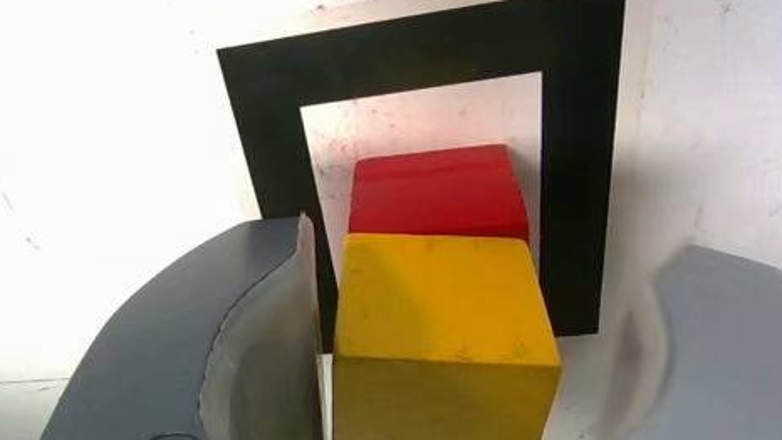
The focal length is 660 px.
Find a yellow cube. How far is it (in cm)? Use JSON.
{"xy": [447, 360], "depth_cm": 11.5}
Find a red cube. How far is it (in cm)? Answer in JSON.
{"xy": [447, 192], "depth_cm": 15.9}
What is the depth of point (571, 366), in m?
0.217
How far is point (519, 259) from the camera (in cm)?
13.5
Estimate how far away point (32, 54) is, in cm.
17.2
